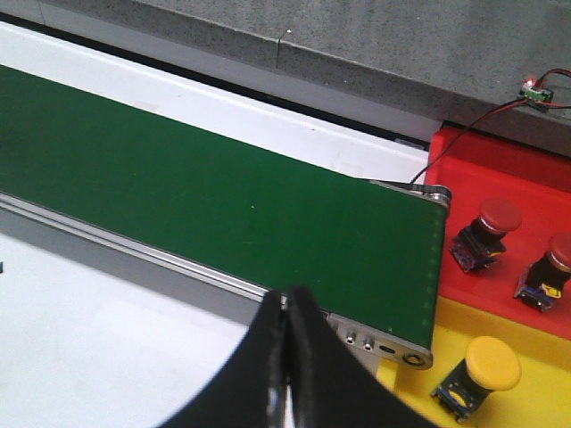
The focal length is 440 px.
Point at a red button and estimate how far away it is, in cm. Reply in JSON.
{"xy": [500, 214], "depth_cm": 40.2}
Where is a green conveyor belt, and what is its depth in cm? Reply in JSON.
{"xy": [266, 218], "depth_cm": 38.2}
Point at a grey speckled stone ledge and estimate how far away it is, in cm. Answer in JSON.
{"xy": [447, 60], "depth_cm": 54.2}
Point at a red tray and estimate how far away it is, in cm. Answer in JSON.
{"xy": [483, 167], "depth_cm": 55.7}
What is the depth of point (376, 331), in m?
0.32
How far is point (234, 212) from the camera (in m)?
0.38
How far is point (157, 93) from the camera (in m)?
0.60
